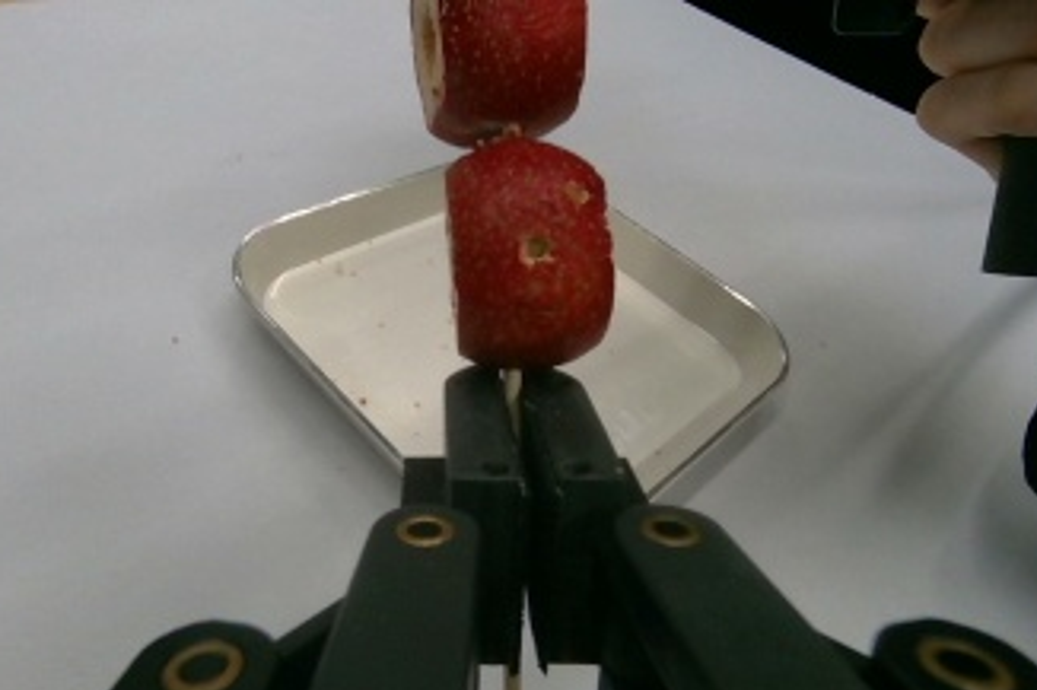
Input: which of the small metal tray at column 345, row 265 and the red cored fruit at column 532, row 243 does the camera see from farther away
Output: The more distant is the small metal tray.
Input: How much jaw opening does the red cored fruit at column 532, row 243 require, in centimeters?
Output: roughly 2.0 cm
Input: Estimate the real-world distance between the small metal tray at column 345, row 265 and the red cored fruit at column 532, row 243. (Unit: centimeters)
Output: The distance is about 17.4 cm.
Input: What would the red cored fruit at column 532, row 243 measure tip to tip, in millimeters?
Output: I'd say 31 mm.
